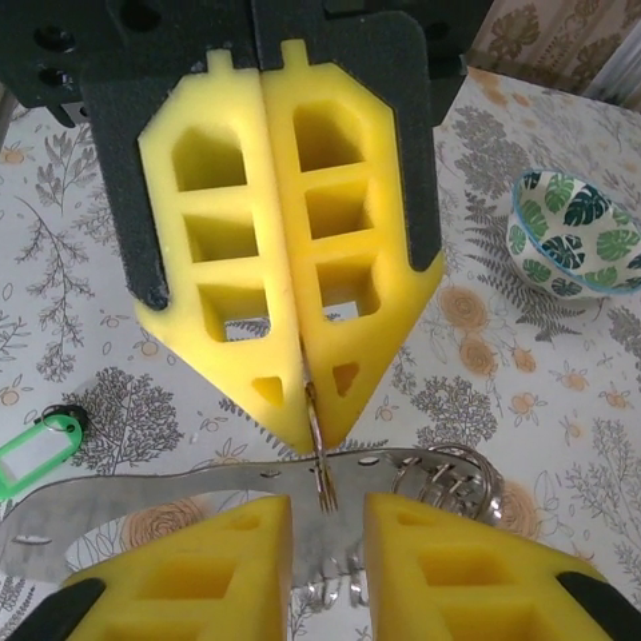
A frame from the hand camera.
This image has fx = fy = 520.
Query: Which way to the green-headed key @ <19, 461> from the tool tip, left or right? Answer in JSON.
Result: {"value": "left"}
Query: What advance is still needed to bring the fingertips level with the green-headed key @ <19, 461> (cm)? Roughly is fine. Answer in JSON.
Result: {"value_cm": 12}
